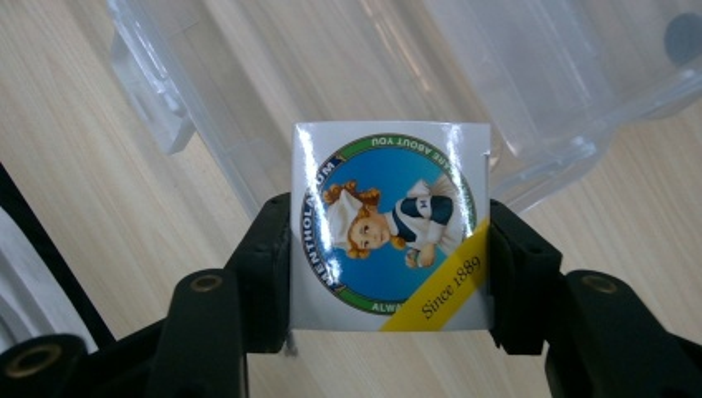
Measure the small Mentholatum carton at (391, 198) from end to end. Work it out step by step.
Real size ≈ 4.8 cm
Edge pixels: (391, 121), (391, 330)
Size in pixels = 330 - 121 = 209 px
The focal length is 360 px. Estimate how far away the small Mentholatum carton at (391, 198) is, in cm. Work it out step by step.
Depth = focal length × real size / size in pixels = 360 × 4.8 / 209 = 8.3 cm
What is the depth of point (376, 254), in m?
0.082
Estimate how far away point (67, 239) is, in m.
0.261
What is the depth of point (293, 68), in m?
0.275
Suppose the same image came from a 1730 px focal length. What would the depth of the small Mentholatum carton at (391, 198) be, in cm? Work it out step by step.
Depth = focal length × real size / size in pixels = 1730 × 4.8 / 209 = 39.7 cm
